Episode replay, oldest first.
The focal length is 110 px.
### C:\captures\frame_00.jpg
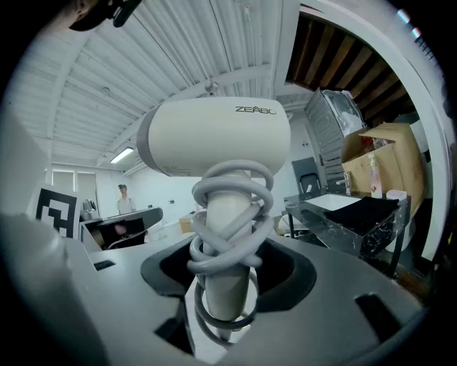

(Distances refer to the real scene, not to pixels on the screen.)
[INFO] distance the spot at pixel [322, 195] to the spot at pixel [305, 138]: 2.437 m
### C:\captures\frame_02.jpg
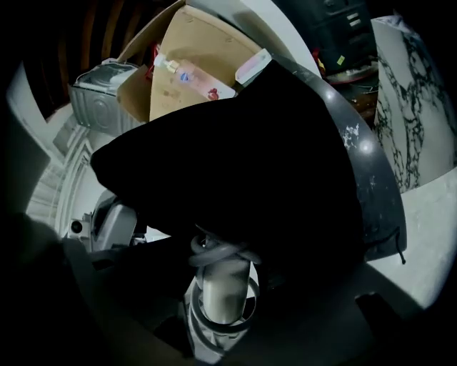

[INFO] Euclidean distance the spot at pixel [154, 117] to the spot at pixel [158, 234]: 2.137 m
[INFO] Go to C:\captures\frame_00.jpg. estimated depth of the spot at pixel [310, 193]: 1.032 m
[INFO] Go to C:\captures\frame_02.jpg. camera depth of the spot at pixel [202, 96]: 0.350 m
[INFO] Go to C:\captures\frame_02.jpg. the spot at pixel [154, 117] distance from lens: 0.408 m
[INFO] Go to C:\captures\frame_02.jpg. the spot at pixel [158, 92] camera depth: 0.295 m
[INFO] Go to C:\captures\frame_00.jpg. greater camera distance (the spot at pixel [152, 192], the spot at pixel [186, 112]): the spot at pixel [152, 192]
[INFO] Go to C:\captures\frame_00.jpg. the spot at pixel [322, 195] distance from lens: 0.841 m
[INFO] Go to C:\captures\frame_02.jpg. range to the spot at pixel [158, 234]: 1.749 m
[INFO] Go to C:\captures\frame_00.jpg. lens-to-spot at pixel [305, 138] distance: 2.504 m
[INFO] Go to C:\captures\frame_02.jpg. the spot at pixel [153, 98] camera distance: 0.312 m
